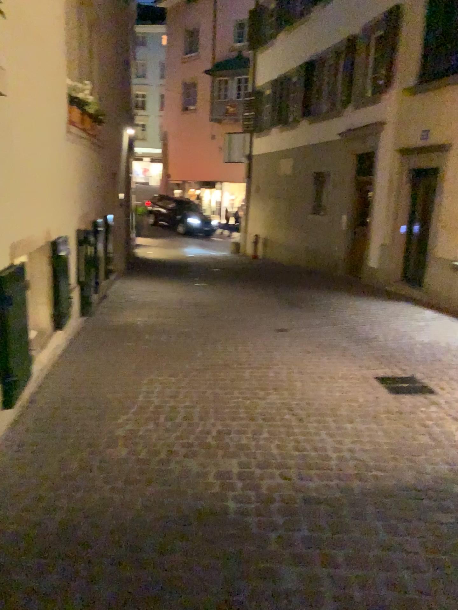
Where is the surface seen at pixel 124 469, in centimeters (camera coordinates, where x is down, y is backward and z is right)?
(92, -270, -56)

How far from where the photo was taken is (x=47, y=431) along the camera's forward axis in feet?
10.1

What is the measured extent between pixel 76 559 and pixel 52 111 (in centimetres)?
362

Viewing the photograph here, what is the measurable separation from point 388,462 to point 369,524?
701 millimetres

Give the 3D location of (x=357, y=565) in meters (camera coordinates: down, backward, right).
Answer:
(1.08, -2.05, 0.53)

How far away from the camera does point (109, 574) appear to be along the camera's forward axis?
6.32 feet

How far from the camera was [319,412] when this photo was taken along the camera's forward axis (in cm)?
368

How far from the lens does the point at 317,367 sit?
4758 mm

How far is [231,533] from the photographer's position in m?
2.22

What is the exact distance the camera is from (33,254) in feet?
12.7

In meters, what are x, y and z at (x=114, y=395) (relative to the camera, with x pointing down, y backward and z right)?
(0.73, -3.78, -0.85)

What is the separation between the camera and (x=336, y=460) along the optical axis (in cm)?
296

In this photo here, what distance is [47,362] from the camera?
4.40 metres

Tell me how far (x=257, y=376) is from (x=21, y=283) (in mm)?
2136

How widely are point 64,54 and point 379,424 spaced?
430cm

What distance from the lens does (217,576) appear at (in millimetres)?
1944

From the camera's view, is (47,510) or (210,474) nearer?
(47,510)

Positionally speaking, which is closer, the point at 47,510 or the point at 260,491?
the point at 47,510

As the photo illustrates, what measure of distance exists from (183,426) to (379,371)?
223cm

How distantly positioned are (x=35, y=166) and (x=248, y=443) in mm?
2528
